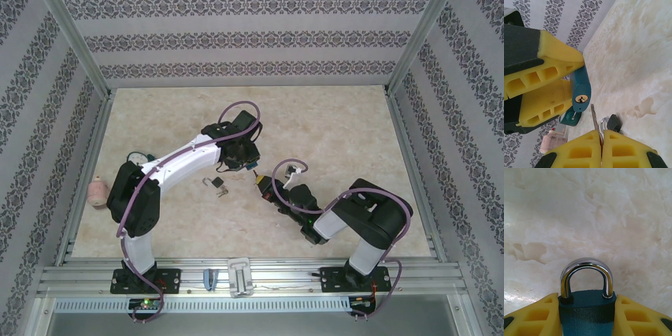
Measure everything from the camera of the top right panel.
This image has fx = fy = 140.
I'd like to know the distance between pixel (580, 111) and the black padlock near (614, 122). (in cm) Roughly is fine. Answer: 13 centimetres
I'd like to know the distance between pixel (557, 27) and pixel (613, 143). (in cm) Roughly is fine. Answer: 74 centimetres
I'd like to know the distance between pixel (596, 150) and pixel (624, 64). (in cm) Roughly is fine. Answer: 25 centimetres
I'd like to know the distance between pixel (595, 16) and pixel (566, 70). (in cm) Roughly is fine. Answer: 57 centimetres
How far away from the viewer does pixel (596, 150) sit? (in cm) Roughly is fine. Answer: 6 centimetres
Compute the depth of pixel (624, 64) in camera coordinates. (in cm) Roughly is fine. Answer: 29 centimetres
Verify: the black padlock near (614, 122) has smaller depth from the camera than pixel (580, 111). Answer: No
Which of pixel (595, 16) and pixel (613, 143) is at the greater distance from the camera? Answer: Pixel (595, 16)
